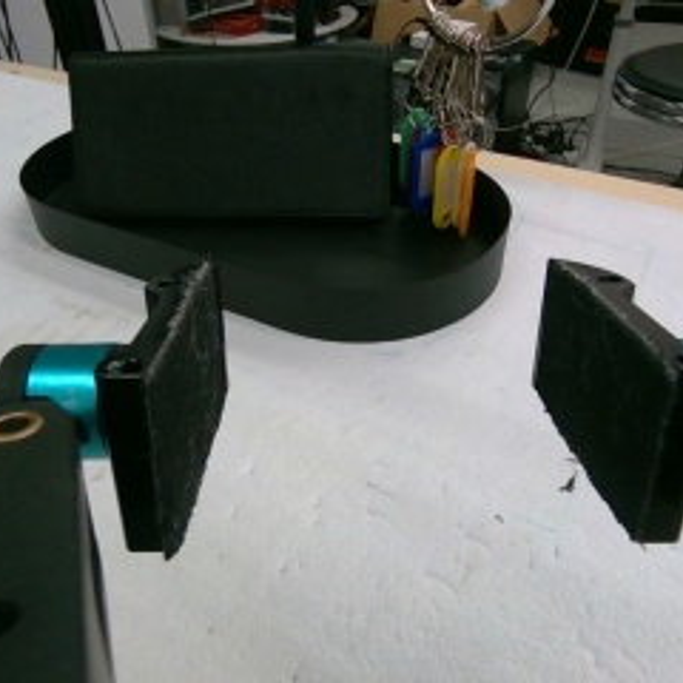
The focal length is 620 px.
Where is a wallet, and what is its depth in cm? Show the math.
Position in the image: (226, 132)
Endpoints: (75, 130), (391, 130)
Span in pixels = 391 - 75 = 316 px
Real span ≈ 18.3 cm
Depth = focal length · real span / span in pixels = 620 · 18.3 / 316 = 35.9 cm
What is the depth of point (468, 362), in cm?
26.8
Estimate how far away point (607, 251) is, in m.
0.34
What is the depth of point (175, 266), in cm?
29.9
